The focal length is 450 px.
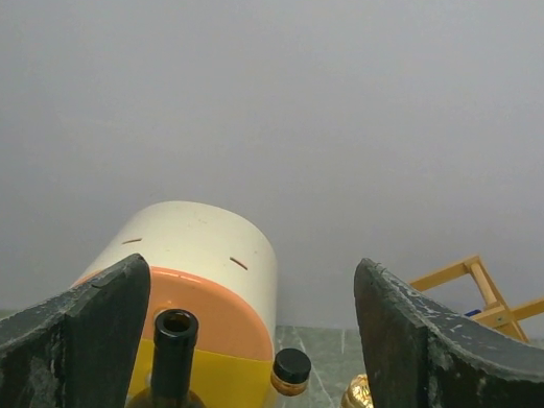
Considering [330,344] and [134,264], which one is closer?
[134,264]

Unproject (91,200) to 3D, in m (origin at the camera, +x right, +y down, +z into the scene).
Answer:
(-0.252, -0.004, 0.626)

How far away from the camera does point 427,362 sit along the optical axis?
3.18 inches

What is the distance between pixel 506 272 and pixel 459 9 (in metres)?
0.463

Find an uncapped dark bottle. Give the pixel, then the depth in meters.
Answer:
(172,377), 0.306 meters

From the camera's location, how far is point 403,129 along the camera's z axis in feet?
2.123

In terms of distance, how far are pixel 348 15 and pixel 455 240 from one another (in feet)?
1.334

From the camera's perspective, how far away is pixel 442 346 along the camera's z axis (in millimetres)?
77

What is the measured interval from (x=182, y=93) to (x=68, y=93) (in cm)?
14.0

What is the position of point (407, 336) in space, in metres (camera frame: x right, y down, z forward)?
(0.028, 0.027, 0.092)

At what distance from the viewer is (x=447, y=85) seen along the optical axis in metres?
0.626

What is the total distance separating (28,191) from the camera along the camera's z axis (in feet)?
1.993

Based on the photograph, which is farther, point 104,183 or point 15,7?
point 104,183

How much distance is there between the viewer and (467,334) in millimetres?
84

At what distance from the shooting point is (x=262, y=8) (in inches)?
21.63

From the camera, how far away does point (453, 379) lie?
70 mm

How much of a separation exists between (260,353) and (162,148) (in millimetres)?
310

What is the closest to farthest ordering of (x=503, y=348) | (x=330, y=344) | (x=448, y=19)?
(x=503, y=348) → (x=448, y=19) → (x=330, y=344)
